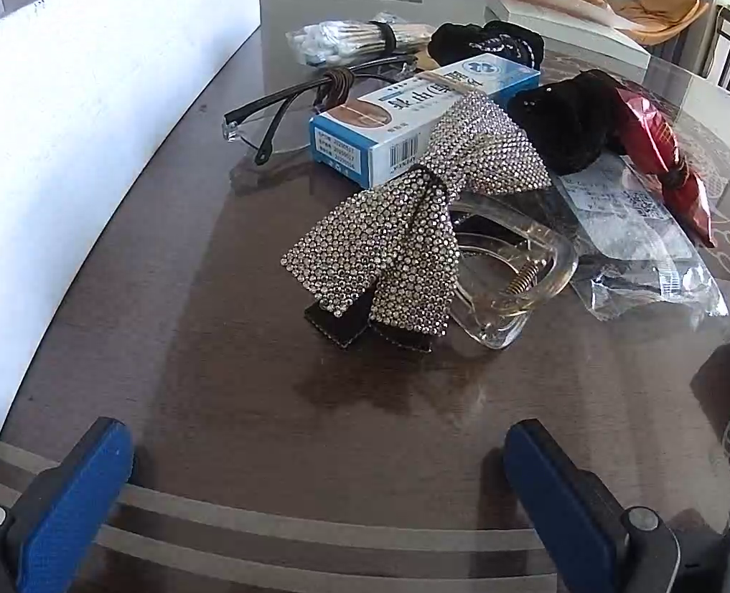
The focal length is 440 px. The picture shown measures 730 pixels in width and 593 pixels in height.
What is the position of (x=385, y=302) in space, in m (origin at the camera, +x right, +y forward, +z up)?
(0.005, 0.114, -0.002)

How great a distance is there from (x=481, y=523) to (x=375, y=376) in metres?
0.054

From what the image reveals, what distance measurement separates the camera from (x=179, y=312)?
140mm

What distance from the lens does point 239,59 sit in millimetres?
299

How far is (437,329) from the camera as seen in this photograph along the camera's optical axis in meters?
0.114

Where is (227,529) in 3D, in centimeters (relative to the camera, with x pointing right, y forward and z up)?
(-3.4, 9.8, -6.0)

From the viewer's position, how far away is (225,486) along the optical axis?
0.105 meters

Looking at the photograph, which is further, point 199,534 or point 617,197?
point 617,197

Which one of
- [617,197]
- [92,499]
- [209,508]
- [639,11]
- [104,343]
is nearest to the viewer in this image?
[92,499]

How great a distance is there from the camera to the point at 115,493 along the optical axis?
0.294 feet

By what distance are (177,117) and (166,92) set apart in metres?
0.021

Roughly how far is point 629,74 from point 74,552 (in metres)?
0.594

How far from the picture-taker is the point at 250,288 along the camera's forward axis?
150 millimetres

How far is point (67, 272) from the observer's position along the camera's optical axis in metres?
0.138

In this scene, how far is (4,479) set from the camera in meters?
0.092

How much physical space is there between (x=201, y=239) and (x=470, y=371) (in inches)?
4.40

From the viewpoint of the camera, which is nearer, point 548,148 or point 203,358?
point 203,358

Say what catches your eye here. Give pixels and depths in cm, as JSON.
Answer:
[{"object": "blue-white carton", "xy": [419, 115], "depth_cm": 18.8}, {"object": "rhinestone bow", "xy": [398, 224], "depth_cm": 11.0}]
